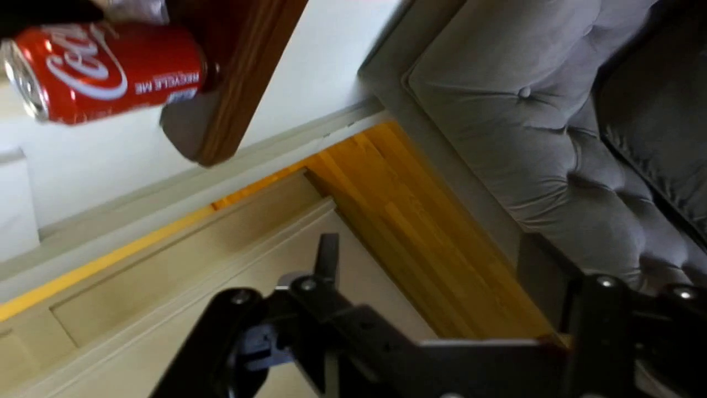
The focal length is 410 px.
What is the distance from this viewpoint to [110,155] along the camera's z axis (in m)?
0.435

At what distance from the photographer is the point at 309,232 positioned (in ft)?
5.535

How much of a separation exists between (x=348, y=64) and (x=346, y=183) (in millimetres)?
1148

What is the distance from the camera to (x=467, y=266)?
62.12 inches

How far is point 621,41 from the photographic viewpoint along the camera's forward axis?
0.640 m

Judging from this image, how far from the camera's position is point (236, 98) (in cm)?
35.6

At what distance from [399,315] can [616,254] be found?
1.276 metres

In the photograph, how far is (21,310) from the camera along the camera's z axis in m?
1.095

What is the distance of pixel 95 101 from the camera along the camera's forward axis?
280 mm

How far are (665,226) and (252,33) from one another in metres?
0.720

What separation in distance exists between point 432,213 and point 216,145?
4.146 ft

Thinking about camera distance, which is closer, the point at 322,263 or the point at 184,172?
the point at 322,263

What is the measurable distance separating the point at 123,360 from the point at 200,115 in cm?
106.3

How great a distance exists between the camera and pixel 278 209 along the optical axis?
1664 millimetres

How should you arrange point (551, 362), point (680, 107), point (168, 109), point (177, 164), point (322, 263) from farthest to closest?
point (680, 107), point (177, 164), point (168, 109), point (322, 263), point (551, 362)

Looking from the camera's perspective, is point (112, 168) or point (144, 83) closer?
point (144, 83)

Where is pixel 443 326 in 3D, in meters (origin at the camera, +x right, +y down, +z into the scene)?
(0.379, 0.542, 1.750)

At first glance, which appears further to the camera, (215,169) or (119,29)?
(215,169)

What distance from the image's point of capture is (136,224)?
524mm

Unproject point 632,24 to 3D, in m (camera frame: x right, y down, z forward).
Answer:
(0.419, -0.269, 0.615)

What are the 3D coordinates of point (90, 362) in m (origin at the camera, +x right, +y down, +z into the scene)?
(-0.725, 0.439, 1.107)

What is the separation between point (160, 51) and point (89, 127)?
13.2 centimetres

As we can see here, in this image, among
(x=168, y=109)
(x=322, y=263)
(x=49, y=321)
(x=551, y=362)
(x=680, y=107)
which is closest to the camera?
(x=551, y=362)
